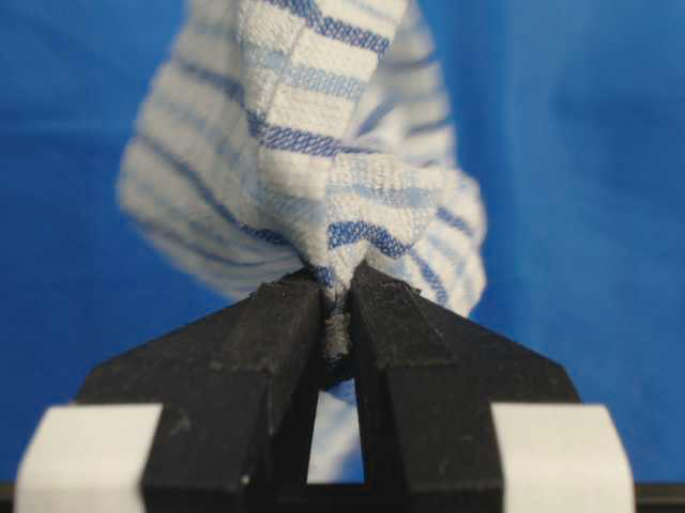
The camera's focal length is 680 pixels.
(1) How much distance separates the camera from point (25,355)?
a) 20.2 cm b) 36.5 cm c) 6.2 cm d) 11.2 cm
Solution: b
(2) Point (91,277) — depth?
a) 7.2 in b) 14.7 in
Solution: b
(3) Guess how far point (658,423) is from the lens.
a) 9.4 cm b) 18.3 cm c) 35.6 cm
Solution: c
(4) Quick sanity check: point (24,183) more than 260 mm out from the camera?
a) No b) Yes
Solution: b
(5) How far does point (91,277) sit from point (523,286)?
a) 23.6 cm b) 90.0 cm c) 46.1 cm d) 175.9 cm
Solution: a
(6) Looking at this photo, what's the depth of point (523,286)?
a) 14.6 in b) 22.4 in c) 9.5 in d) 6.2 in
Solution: a
